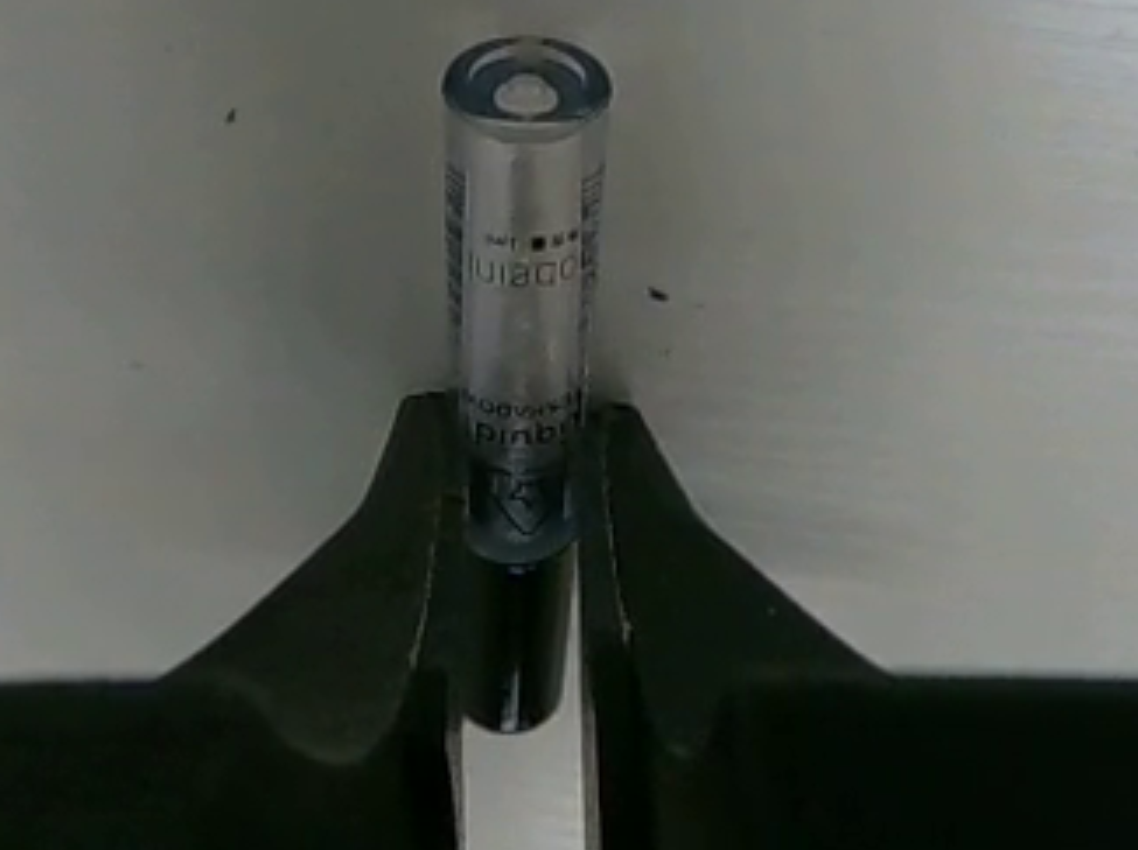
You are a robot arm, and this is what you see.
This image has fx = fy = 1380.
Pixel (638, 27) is 0.0 cm above the tabletop.
